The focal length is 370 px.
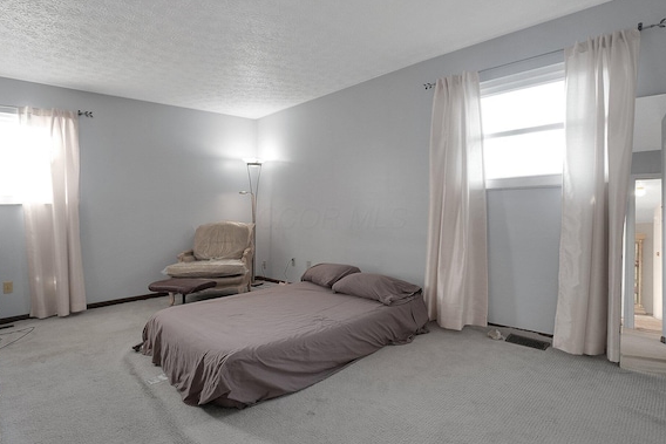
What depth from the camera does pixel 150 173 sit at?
4.81 metres

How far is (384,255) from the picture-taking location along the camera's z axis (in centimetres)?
407

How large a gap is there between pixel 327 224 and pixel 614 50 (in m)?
3.22

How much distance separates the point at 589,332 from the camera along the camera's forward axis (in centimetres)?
265

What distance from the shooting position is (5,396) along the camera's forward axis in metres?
2.25

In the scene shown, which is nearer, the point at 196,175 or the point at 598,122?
the point at 598,122

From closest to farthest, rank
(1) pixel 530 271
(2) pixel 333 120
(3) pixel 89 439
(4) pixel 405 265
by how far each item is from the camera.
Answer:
(3) pixel 89 439 < (1) pixel 530 271 < (4) pixel 405 265 < (2) pixel 333 120

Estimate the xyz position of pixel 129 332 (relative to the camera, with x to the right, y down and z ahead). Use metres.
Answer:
(-1.90, 1.03, 3.47)

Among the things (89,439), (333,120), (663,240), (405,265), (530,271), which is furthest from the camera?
(333,120)

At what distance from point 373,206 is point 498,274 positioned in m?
1.50

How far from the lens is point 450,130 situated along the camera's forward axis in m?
3.31

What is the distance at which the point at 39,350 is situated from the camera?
3.00 m

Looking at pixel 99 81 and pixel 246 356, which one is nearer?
pixel 246 356

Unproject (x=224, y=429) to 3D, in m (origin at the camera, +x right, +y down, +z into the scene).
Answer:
(-0.55, 1.06, 1.90)

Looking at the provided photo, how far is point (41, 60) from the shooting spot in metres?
3.40

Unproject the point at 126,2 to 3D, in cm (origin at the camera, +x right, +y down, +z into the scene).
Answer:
(-141, -149, 249)

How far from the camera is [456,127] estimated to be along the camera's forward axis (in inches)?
129

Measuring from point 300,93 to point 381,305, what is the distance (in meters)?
2.84

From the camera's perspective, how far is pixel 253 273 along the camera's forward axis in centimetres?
568

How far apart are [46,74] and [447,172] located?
4133mm

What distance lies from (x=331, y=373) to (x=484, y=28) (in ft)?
9.58

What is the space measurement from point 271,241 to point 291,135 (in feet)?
5.33

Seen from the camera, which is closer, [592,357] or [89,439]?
[89,439]
